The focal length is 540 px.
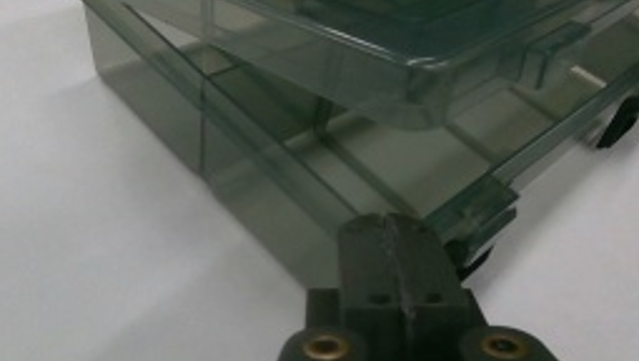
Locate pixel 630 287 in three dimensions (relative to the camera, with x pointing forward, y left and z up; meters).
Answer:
(0.173, -0.102, -0.035)

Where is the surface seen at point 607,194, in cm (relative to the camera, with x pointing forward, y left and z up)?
(20.4, -10.9, -0.5)

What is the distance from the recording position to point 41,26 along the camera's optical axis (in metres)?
0.20

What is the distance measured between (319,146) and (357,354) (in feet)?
0.41

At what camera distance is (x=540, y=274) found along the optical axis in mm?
169

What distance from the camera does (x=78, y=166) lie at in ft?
0.53

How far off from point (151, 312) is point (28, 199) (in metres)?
0.05

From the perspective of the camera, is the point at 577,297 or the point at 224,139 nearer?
the point at 224,139

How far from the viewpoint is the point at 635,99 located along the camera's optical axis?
202mm

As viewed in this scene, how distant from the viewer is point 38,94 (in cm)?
17.8

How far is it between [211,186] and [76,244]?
4.0 centimetres

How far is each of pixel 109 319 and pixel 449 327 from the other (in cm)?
9.1

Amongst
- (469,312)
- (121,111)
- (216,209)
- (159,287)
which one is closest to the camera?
(469,312)

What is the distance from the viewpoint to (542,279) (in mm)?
168

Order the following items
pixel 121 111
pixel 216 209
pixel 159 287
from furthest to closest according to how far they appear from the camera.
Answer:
1. pixel 121 111
2. pixel 216 209
3. pixel 159 287

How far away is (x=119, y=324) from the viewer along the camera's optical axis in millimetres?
129

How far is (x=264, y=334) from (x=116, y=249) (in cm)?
4.6

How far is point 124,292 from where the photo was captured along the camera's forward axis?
13.5 cm

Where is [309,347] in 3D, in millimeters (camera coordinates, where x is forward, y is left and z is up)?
(68, 1, -21)

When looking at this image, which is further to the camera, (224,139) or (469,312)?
(224,139)

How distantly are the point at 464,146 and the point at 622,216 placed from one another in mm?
63

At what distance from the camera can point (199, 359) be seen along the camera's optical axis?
127 mm
